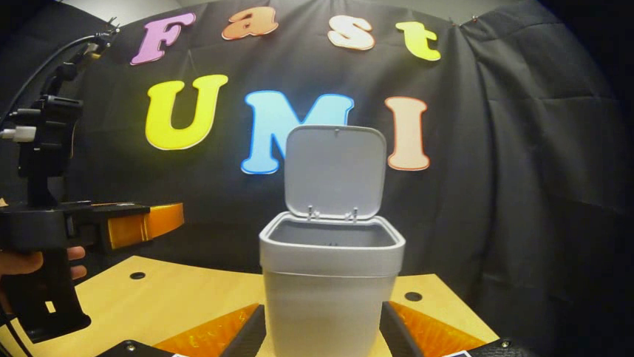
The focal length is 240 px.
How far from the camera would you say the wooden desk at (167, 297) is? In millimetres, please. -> 446 mm
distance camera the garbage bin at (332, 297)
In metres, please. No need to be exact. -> 0.28 m
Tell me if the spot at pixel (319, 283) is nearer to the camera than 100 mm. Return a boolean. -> False
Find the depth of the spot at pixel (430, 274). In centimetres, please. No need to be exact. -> 74 cm
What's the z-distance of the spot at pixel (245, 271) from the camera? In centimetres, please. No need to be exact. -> 70 cm
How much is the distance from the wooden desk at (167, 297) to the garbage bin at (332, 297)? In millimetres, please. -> 478 mm
